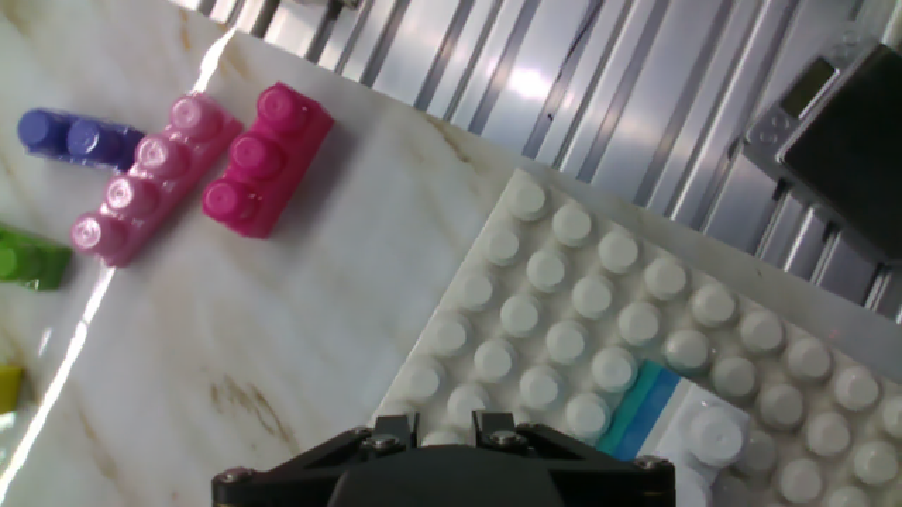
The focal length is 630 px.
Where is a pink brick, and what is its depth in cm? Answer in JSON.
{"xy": [176, 154], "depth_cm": 39.1}
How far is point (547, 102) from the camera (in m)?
0.425
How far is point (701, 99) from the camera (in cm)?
42.4
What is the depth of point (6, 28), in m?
0.431
